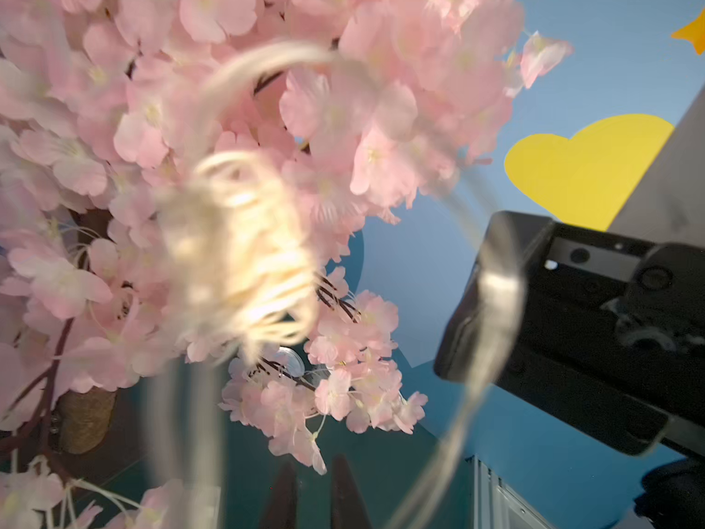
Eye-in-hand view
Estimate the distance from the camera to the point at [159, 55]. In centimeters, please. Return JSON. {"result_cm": 12.0}
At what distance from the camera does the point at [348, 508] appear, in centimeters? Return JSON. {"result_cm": 6.9}
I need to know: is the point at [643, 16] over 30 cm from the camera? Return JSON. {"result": true}
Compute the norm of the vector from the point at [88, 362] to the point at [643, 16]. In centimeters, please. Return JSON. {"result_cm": 77.4}
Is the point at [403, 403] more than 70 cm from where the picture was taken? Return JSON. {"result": false}
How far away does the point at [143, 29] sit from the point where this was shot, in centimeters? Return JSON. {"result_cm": 11.5}
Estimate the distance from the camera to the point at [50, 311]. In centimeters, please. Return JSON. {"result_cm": 12.7}
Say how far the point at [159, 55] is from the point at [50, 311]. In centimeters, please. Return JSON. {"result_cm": 11.9}
